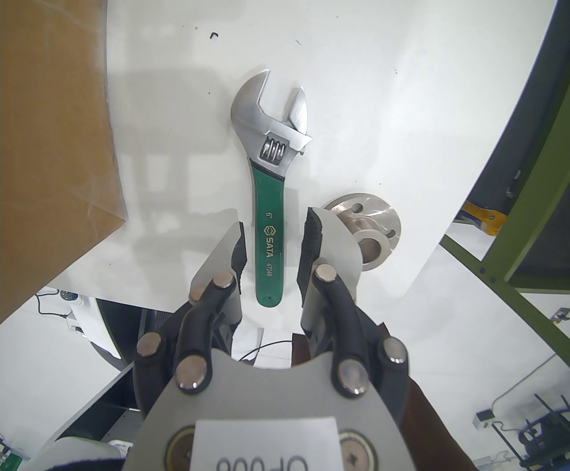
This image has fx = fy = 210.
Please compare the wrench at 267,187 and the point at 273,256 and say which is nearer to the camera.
The wrench at 267,187
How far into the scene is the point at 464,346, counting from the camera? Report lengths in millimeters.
1121 millimeters
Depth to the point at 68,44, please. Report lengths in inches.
3.2 inches
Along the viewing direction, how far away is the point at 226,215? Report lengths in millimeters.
144 millimeters
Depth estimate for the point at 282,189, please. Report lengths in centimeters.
12.8 centimeters
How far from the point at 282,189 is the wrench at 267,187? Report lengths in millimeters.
9 millimeters
